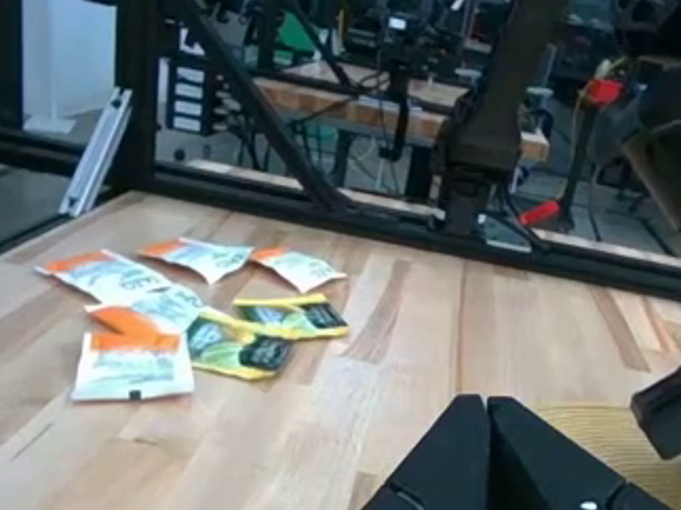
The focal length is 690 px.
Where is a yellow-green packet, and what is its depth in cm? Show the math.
Position in the image: (294, 319)
Edge pixels: (249, 321), (337, 314)
Span in pixels = sqrt((337 - 249)^2 + (321 - 314)^2) = 88 px
Actual span ≈ 7.1 cm
Distance from the camera = focal length * actual span / span in pixels = 690 * 7.1 / 88 = 55.7 cm
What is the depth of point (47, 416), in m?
0.37
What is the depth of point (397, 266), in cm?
69.3
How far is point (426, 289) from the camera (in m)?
0.65
